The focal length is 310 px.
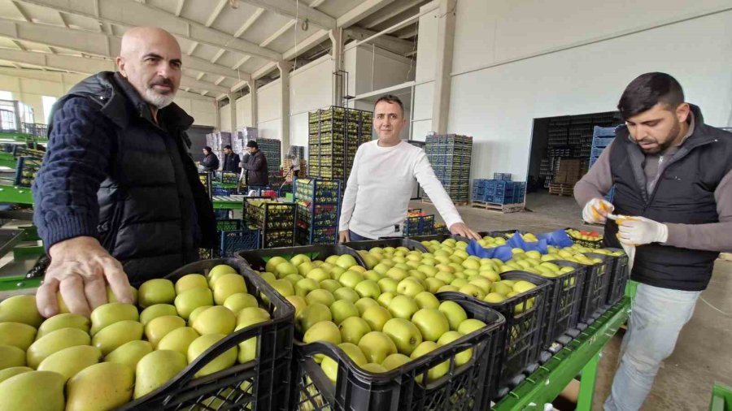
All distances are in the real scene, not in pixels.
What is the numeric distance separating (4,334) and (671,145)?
98.5 inches

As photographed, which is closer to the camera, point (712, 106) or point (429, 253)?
point (429, 253)

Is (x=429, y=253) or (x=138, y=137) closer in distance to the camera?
(x=138, y=137)

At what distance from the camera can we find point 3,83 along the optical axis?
777 inches

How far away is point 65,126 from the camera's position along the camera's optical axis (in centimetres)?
110

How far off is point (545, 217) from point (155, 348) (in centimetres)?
898

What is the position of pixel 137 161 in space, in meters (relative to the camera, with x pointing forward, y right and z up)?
(1.29, -0.94, 0.18)

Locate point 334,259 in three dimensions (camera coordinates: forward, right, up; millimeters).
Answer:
(1371, -136, -236)

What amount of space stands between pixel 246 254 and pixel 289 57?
17193 mm

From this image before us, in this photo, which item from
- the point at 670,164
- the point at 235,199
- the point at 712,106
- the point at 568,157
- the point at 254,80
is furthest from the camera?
the point at 254,80

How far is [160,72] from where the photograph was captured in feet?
4.59

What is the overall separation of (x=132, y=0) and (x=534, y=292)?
51.5 ft

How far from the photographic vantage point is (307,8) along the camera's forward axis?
11555 millimetres

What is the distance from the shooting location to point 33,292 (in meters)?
3.03

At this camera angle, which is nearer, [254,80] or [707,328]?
[707,328]

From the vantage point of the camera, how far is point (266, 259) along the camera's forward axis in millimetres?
1361

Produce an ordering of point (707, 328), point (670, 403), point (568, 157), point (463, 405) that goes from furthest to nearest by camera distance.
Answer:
1. point (568, 157)
2. point (707, 328)
3. point (670, 403)
4. point (463, 405)

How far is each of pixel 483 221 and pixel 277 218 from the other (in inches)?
199

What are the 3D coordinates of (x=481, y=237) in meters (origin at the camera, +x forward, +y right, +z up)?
(2.15, 0.79, -0.22)

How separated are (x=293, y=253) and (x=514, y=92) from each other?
9.42m

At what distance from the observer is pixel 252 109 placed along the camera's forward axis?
2112cm

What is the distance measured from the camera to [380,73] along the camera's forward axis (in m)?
13.6

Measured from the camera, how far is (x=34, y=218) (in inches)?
38.3
